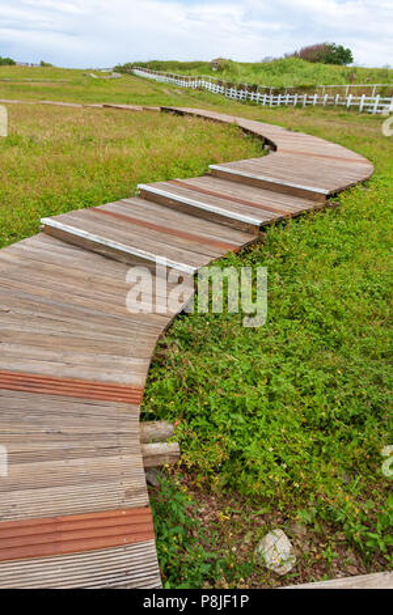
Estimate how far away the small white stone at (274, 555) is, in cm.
274.4
